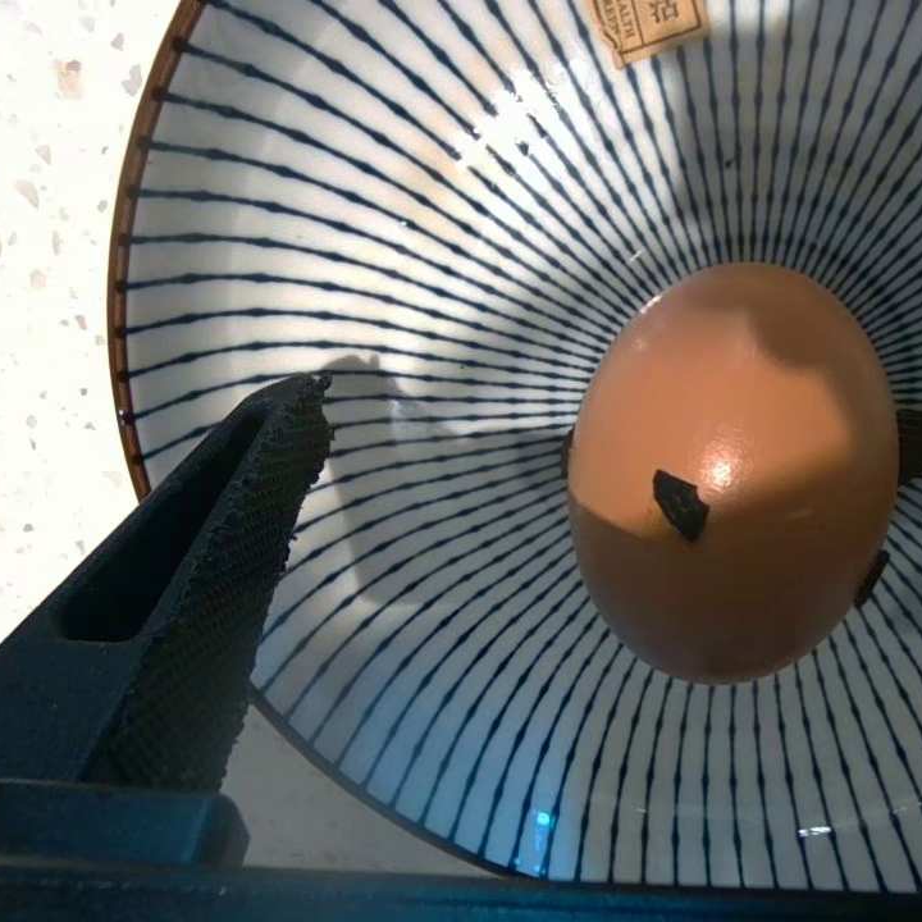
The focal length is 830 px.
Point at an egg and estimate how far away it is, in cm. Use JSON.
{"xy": [733, 466], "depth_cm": 9.4}
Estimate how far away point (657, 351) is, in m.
0.098
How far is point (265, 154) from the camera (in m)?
0.111
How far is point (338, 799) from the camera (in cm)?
18.6
